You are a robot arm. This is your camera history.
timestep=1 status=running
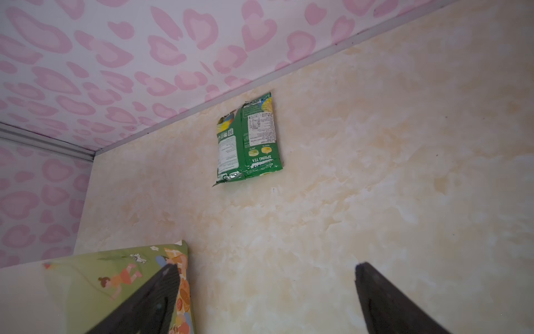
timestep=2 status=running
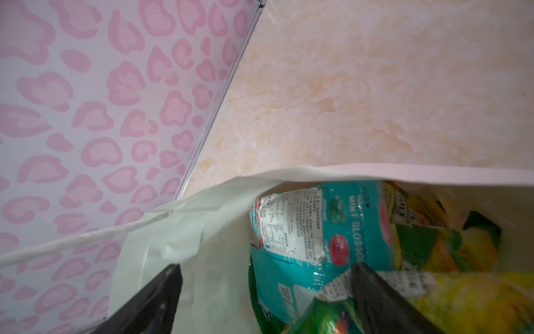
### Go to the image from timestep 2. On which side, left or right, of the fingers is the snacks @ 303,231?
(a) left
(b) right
(b)

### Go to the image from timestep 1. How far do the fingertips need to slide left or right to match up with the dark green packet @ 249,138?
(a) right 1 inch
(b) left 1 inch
(b)

